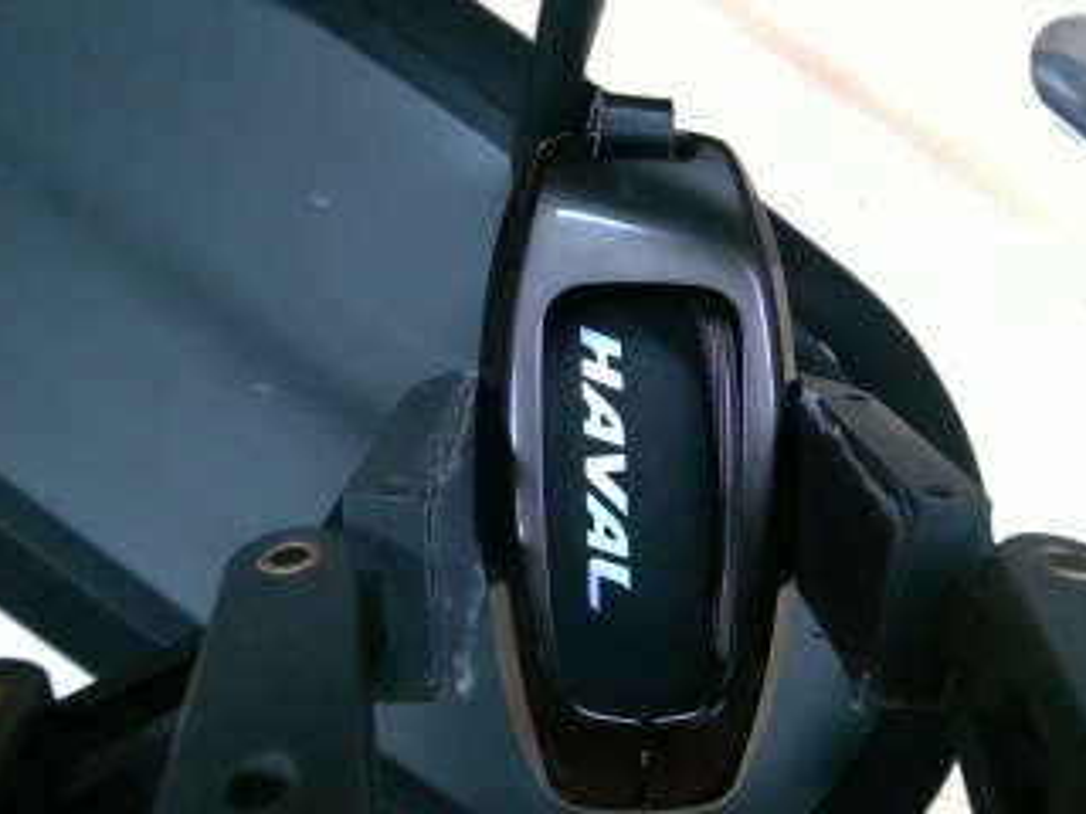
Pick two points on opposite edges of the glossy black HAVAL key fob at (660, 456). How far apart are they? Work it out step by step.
Physical size ~ 3.4 cm
Endpoints: (479, 453), (775, 458)
Apparent size = sqrt((775 - 479)**2 + (458 - 453)**2) = 296 px
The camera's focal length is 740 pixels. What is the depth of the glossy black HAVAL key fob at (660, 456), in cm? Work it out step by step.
Depth = focal length * physical size / apparent size = 740 * 3.4 / 296 = 8.5 cm
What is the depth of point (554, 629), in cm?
8.4
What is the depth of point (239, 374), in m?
0.166
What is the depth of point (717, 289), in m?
0.082
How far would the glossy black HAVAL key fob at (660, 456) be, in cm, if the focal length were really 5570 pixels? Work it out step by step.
Depth = focal length * physical size / apparent size = 5570 * 3.4 / 296 = 64.0 cm
